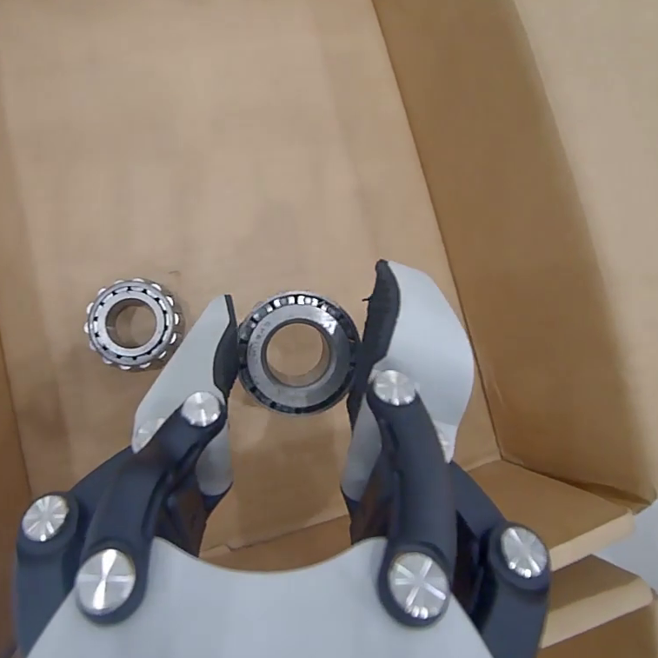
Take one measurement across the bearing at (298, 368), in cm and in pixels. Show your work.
True size ≈ 3.7 cm
Endpoints: (298, 291), (298, 415)
Size in pixels = 415 − 291 = 124 px
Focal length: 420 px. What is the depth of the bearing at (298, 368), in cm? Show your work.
Distance from the camera = focal length × true size / size in pixels = 420 × 3.7 / 124 = 12.5 cm
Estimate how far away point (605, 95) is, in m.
0.13
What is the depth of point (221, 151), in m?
0.18
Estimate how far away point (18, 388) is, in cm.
16.3
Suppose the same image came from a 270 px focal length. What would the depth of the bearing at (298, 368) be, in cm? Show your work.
Distance from the camera = focal length × true size / size in pixels = 270 × 3.7 / 124 = 8.1 cm
